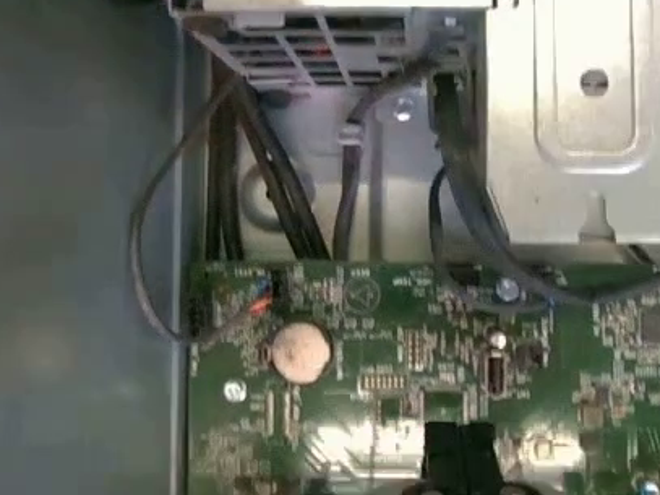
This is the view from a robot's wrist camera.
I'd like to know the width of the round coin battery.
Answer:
2.0 cm.
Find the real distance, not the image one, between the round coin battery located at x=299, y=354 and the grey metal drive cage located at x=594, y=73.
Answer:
13.4 cm.
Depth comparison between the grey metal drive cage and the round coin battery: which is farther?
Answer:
The round coin battery.
